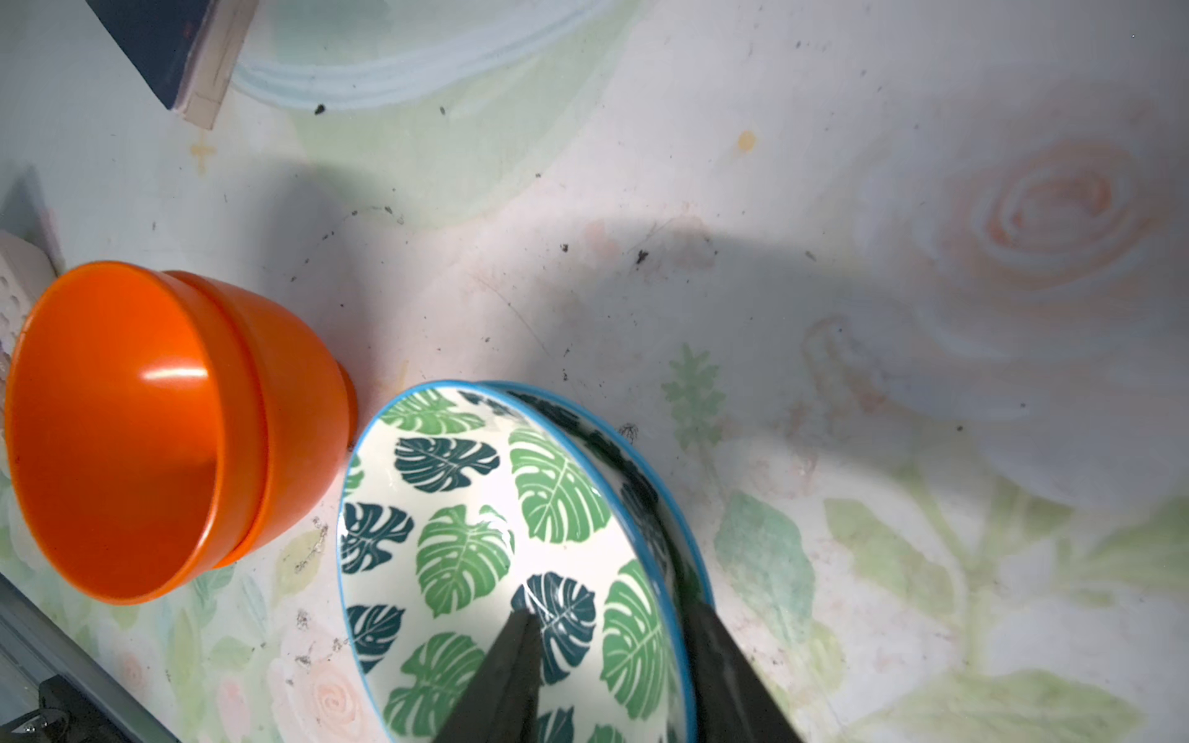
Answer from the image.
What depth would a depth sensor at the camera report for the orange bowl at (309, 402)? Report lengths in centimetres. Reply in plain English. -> 16.3 cm or so.
